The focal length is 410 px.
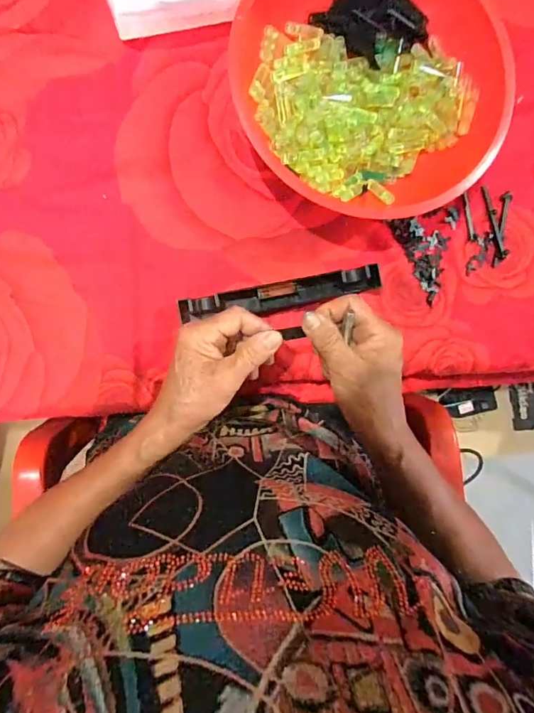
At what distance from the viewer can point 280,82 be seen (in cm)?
36.8

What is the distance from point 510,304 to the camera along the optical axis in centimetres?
45.1

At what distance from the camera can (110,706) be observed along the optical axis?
173 mm

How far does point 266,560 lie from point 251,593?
2.2 cm

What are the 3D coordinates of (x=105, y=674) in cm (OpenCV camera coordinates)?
(-6.8, 13.0, 18.2)

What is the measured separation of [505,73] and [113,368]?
0.447 m

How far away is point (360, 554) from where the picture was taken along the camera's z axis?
0.256m

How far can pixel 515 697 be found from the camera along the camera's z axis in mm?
214

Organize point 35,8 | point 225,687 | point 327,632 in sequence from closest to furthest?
point 225,687, point 327,632, point 35,8

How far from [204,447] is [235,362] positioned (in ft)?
0.313

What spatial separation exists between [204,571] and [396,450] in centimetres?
16.9

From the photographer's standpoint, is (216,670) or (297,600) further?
(297,600)

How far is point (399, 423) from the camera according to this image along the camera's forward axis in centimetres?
33.1

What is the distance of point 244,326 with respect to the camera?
324 millimetres

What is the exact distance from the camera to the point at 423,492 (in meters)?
0.342

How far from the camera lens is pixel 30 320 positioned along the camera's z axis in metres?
0.367

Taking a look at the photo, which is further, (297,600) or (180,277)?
(180,277)

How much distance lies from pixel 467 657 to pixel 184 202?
1.238 ft

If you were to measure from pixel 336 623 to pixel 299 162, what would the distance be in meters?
0.341

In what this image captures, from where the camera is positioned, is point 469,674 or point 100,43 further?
point 100,43

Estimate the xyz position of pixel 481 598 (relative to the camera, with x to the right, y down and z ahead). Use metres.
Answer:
(0.145, 0.163, 0.315)

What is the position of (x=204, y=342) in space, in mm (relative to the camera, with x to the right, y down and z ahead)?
(-48, -12, 305)

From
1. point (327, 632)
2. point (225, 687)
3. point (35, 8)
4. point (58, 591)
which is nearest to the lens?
point (225, 687)
